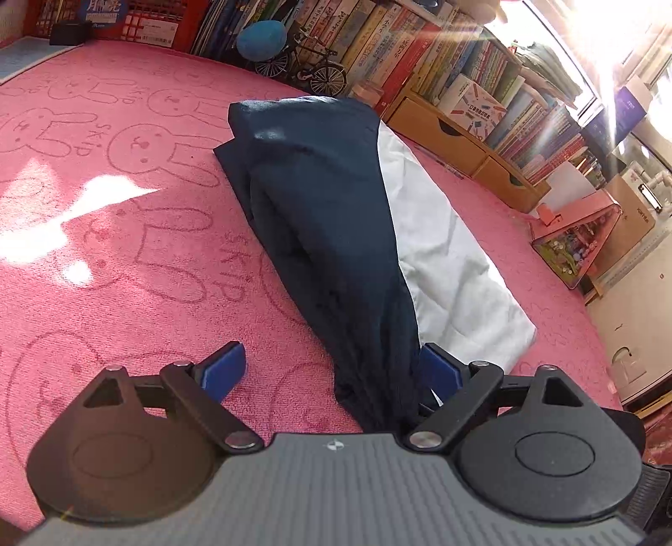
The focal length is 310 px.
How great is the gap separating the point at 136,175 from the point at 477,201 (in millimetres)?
580

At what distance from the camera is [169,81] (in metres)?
0.289

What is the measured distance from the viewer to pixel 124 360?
0.396ft

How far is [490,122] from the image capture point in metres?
0.534

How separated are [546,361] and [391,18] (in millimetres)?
589

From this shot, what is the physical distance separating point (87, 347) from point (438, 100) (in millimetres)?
668

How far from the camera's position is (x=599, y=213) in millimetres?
500

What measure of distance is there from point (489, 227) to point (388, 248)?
1.377ft

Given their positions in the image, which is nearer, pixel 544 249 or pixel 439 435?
pixel 439 435

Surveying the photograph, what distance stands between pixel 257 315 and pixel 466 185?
56.9 cm

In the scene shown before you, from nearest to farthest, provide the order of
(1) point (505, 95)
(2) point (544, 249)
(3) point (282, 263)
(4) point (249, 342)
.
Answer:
1. (4) point (249, 342)
2. (3) point (282, 263)
3. (1) point (505, 95)
4. (2) point (544, 249)

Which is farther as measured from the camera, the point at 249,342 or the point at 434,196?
the point at 434,196

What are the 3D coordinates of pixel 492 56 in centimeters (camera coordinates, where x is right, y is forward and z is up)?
(33.0, 47.7, 45.2)

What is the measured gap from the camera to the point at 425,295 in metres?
0.200

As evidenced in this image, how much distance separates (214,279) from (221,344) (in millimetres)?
41

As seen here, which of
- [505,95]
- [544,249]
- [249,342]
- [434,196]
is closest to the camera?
[249,342]

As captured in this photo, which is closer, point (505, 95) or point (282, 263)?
point (282, 263)

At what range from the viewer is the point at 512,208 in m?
0.695

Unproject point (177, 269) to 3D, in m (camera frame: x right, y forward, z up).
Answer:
(-0.091, 0.166, 0.002)

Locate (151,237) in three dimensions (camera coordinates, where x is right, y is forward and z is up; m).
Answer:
(-0.111, 0.168, 0.021)

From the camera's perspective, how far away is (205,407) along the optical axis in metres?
0.071

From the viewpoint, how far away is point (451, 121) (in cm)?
53.2

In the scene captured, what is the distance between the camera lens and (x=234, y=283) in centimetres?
18.2
